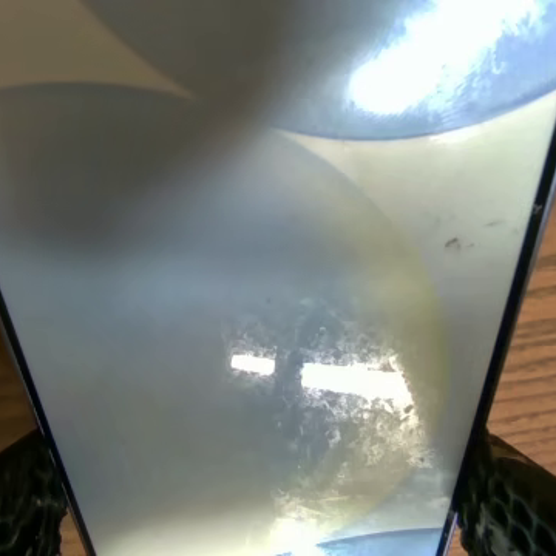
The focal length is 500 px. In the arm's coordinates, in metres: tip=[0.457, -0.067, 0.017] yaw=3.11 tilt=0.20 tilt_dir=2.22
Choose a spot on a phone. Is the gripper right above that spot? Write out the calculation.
Phone: at (241, 278)
Spot straight below the gripper: (266, 456)
Offset right in the picture ≈ -0.003 m
Offset up in the picture ≈ 0.041 m
Picture right, in the arm's axes = (cos(yaw), sin(yaw)) = (cos(3.11), sin(3.11)) = (-1.000, 0.032)
Picture up, in the arm's axes = (-sin(yaw), cos(yaw)) = (-0.032, -1.000)
Move = offset right × picture right + offset up × picture up = -0.003 × (-1.000, 0.032) + 0.041 × (-0.032, -1.000) = (0.002, -0.041) m
Target = tip + move = (0.457, -0.067) + (0.002, -0.041) = (0.459, -0.108) m
Distance to move = √(0.002² + (-0.041)²) = 0.041 m
Lined up (within 0.02 m)? 0.041 ≥ 0.02, so no
